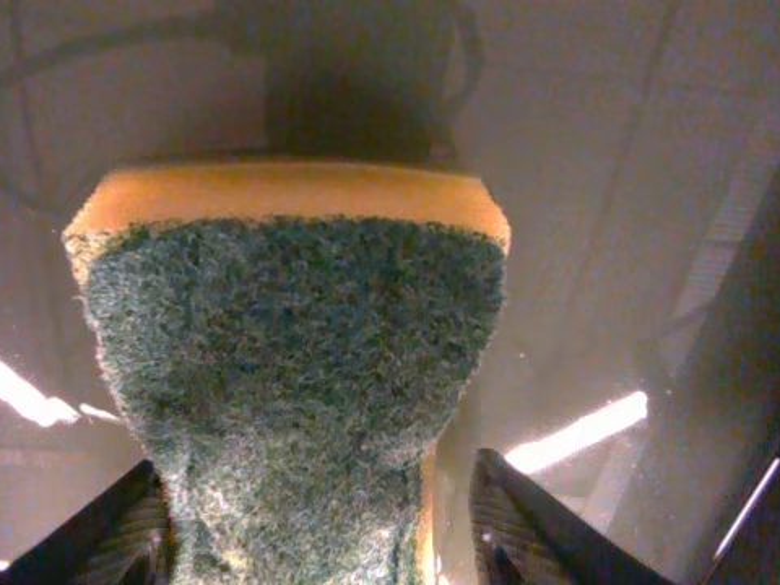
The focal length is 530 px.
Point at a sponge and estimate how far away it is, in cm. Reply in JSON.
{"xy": [290, 278], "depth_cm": 6.2}
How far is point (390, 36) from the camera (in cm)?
7.2
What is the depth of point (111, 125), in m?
0.078
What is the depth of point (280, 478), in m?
0.076
